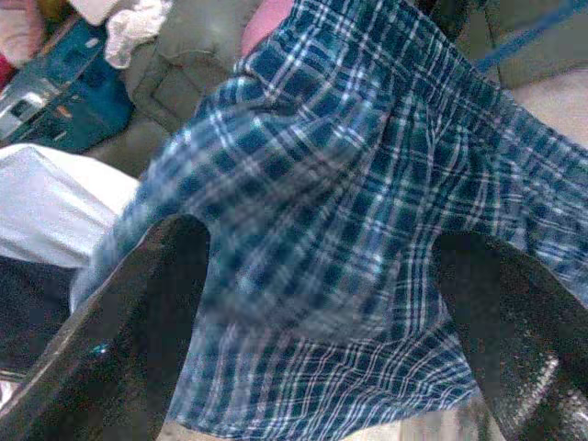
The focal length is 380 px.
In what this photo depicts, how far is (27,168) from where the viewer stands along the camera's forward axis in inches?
25.56

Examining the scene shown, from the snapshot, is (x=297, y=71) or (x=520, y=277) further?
(x=297, y=71)

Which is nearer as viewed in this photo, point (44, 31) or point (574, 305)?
point (574, 305)

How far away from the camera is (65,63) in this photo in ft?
3.222

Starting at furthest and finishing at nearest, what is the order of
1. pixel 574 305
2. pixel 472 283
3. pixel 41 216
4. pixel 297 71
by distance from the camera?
pixel 41 216
pixel 297 71
pixel 472 283
pixel 574 305

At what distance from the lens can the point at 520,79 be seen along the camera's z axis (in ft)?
2.906

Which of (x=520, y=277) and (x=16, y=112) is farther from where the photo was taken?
(x=16, y=112)

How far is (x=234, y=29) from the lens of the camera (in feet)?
2.878

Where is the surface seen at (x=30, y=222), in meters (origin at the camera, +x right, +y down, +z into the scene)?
(-0.483, 0.007, 0.674)

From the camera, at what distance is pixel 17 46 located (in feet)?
3.611

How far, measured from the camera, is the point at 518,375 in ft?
0.221

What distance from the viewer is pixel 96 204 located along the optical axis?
71.1 centimetres

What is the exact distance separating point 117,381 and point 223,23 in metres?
0.951

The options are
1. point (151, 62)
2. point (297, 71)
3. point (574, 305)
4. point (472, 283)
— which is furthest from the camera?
point (151, 62)

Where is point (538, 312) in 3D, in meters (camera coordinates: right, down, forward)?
(0.043, 0.017, 0.065)

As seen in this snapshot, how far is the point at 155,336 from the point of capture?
0.068 metres

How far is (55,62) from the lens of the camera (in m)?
0.967

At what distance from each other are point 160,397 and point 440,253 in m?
0.076

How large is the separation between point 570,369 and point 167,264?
72 millimetres

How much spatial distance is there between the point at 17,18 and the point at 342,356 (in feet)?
4.553

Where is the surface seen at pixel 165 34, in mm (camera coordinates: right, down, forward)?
(-310, -443, 886)

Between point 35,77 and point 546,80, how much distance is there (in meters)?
1.305
